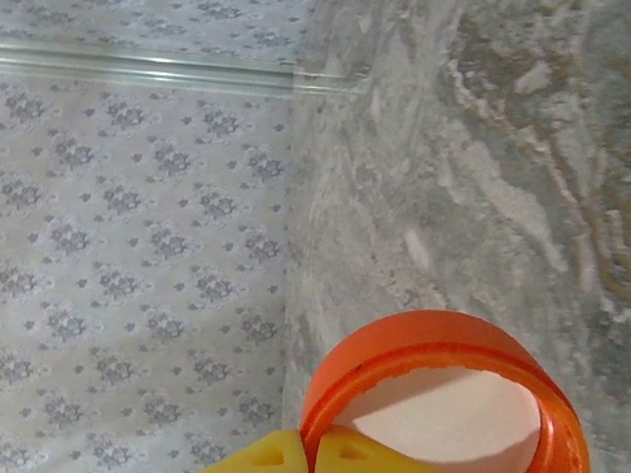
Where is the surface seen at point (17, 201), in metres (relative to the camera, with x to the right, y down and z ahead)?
(-0.398, -0.047, 0.666)

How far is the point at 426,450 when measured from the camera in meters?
0.10

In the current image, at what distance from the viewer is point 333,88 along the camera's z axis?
424 millimetres

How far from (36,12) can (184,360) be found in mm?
468

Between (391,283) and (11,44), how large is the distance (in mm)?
647

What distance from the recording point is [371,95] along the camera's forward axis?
1.039ft

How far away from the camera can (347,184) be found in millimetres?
365

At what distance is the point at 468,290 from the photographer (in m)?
0.18

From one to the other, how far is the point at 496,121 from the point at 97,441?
68.5cm

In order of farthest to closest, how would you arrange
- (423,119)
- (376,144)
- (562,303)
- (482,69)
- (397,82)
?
1. (376,144)
2. (397,82)
3. (423,119)
4. (482,69)
5. (562,303)

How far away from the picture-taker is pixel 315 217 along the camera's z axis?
0.48 metres

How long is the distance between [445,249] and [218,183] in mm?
554

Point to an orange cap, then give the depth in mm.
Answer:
(446,407), 101 mm

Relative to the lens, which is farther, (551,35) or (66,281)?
(66,281)

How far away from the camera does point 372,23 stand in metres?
0.32

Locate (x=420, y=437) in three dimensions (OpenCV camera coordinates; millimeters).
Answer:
(22, 42, 104)

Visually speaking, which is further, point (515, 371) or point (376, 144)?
point (376, 144)

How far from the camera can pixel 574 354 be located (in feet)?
0.42
